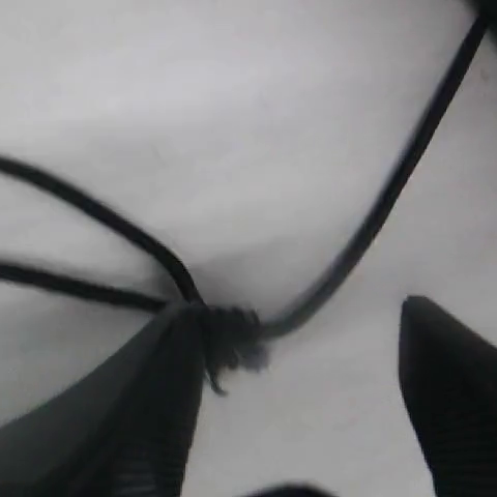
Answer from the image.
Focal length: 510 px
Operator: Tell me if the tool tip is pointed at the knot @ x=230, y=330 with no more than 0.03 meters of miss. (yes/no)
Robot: no
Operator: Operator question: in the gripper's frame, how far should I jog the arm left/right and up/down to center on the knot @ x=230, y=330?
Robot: 0.031 meters to the left; 0.050 meters down
